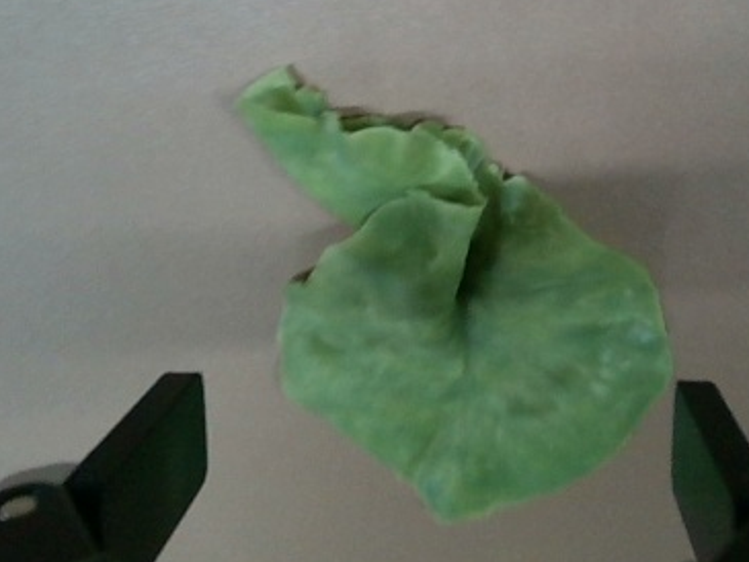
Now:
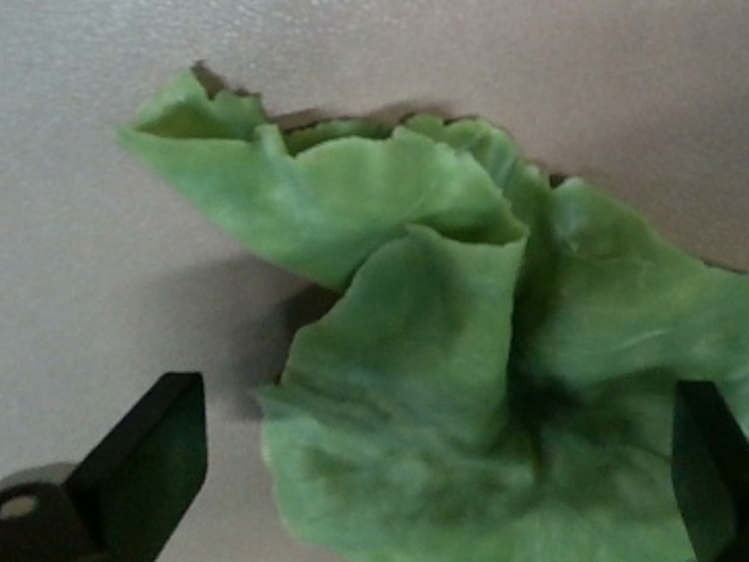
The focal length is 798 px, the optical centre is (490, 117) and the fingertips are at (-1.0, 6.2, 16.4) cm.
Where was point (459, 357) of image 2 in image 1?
[429, 276]
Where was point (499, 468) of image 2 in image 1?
[441, 360]
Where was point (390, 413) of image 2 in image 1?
[376, 310]
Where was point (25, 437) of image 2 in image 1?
[109, 304]
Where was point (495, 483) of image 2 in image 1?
[436, 371]
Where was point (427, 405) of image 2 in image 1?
[401, 308]
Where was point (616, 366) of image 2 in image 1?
[527, 301]
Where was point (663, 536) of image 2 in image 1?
[541, 425]
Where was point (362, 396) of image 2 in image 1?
[358, 298]
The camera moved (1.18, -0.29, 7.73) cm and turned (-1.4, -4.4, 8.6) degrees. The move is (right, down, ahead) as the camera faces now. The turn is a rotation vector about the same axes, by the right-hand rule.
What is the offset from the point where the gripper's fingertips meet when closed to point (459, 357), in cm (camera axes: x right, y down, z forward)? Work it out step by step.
Same point in image 1: (429, 276)
Lens distortion: small
With the camera's turn undone = (429, 276) rotated by (1.4, 4.4, -8.6) degrees = (513, 258)
Parallax in y = 258 - 357 = -99 px
Pixels from centre = 258 - 117 = 141 px
Depth = (focal length × move down - pixels from centre × move ahead) / parallax = (798 × (-0.29) - 141 × 7.73) / (-99) = (-231.42 - 1089.93) / (-99) = -1321.35 / (-99) = 13.3 cm
Right of the camera = (x - centre x) × depth / focal length = (459 - 490) × 13.3 / 798 = -0.5 cm
Down from the camera = (y - centre y) × depth / focal length = (357 - 117) × 13.3 / 798 = 4.0 cm
Offset = (right, down, depth) - fingertips = (-0.5, 4.0, 13.3) - (-1.0, 6.2, 16.4) = (0.5, -2.2, -3.1) cm
Would the fingertips close on that exact spot? no
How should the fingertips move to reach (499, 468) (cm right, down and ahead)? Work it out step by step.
Same point in image 1: (441, 360)
Lens distortion: small
With the camera's turn undone = (441, 360) rotated by (1.4, 4.4, -8.6) degrees = (537, 339)
Parallax in y = 339 - 468 = -129 px
Pixels from centre = 339 - 117 = 222 px
Depth = (focal length × move down - pixels from centre × move ahead) / parallax = (798 × (-0.29) - 222 × 7.73) / (-129) = (-231.42 - 1716.06) / (-129) = -1947.48 / (-129) = 15.1 cm
Right of the camera = (x - centre x) × depth / focal length = (499 - 490) × 15.1 / 798 = 0.2 cm
Down from the camera = (y - centre y) × depth / focal length = (468 - 117) × 15.1 / 798 = 6.6 cm
Offset = (right, down, depth) - fingertips = (0.2, 6.6, 15.1) - (-1.0, 6.2, 16.4) = (1.2, 0.4, -1.3) cm
Would the fingertips close on that exact spot? yes
